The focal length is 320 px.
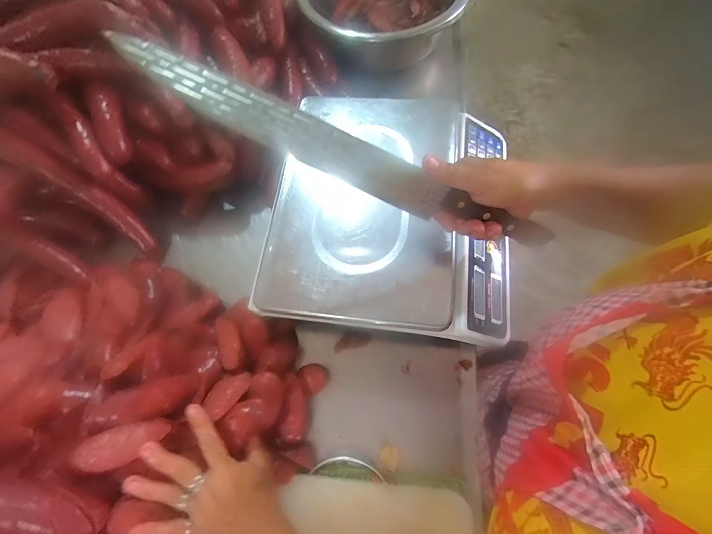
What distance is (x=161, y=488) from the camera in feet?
0.996

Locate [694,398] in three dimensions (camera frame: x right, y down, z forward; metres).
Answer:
(0.175, 0.068, 0.164)

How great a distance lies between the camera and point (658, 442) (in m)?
0.166

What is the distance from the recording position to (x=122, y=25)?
0.378m

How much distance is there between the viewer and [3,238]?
43.8 cm

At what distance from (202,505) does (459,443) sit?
0.952ft

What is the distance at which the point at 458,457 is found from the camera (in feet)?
1.261

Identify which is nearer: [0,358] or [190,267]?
[0,358]

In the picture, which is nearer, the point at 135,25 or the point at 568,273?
the point at 135,25

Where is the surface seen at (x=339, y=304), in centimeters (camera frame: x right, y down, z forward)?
(-1.9, 4.3, 35.8)

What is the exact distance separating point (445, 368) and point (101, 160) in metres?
0.537

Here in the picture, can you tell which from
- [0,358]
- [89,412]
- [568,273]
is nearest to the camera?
[89,412]

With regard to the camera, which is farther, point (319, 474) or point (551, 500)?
point (319, 474)

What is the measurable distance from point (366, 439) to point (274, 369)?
0.148 m

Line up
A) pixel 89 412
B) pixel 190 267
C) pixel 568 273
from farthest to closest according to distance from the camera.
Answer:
pixel 568 273 > pixel 190 267 > pixel 89 412

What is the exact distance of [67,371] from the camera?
359 millimetres

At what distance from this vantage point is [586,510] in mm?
170

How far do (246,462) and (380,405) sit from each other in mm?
172

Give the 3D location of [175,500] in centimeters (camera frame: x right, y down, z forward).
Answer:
(-17.5, 22.7, 30.8)

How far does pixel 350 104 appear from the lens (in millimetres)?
452

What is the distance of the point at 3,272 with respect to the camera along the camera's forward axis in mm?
497

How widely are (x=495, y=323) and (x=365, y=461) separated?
234 millimetres

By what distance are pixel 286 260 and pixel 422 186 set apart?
17.8 centimetres
